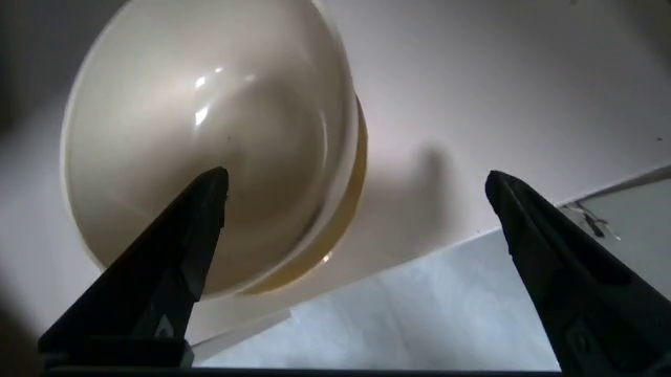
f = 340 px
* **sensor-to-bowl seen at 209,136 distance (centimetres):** 17.6
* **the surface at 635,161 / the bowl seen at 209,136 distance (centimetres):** 20.4
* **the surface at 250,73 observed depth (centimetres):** 16.8
